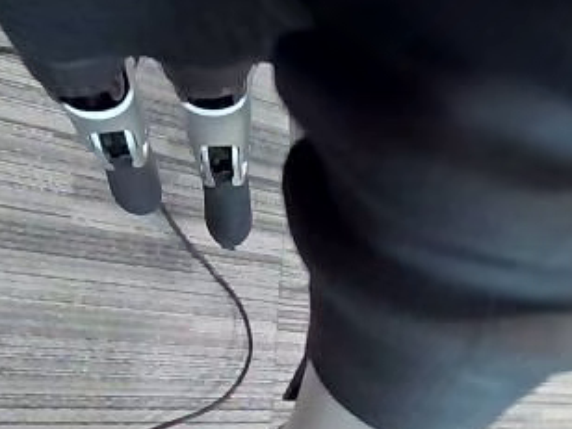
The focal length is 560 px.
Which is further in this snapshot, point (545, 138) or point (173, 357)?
point (173, 357)

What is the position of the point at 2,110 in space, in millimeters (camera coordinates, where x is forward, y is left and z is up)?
(518, 248, 87)

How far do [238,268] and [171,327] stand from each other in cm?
9.5

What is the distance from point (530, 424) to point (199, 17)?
846 mm

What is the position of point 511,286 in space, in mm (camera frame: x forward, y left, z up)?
(65, -26, -9)

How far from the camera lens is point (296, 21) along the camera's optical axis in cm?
6.6

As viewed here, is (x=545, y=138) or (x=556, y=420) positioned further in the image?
(x=556, y=420)

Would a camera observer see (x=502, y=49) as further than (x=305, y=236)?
No

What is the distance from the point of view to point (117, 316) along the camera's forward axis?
20.85 inches

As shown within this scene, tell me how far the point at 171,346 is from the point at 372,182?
0.52 metres

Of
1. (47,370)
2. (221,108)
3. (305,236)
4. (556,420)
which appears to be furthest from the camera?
(556,420)

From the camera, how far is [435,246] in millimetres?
63

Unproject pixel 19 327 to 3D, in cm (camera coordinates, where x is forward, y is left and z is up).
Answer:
(49.0, 23.6, -10.1)

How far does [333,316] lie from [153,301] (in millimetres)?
497

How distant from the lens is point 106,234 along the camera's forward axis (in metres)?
0.54

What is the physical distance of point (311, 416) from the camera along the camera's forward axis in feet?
0.32

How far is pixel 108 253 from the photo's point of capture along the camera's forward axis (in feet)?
1.76

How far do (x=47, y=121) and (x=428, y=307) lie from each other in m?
0.53

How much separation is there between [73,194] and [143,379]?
0.611 feet

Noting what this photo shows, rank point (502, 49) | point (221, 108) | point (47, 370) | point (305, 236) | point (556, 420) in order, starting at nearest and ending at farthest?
point (502, 49), point (305, 236), point (221, 108), point (47, 370), point (556, 420)

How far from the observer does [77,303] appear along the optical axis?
0.52 metres

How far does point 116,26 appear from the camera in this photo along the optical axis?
3.20 inches

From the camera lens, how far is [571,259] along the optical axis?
6.2 centimetres
